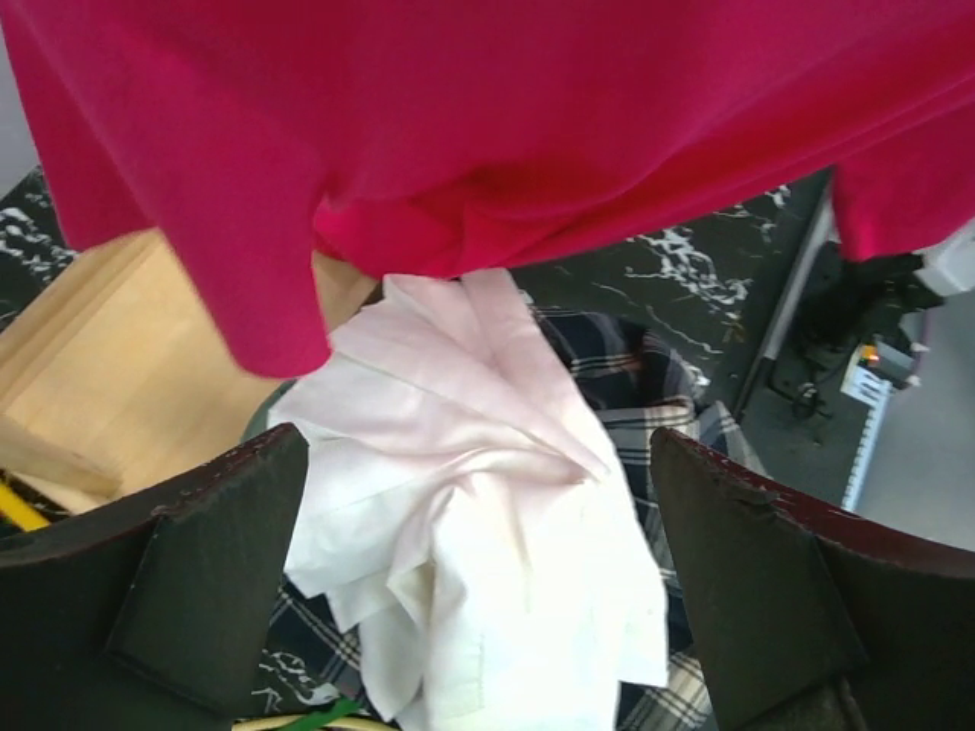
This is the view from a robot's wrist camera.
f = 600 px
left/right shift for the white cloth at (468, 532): left: 1.0 centimetres
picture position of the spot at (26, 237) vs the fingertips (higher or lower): higher
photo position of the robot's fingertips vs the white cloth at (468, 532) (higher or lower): higher
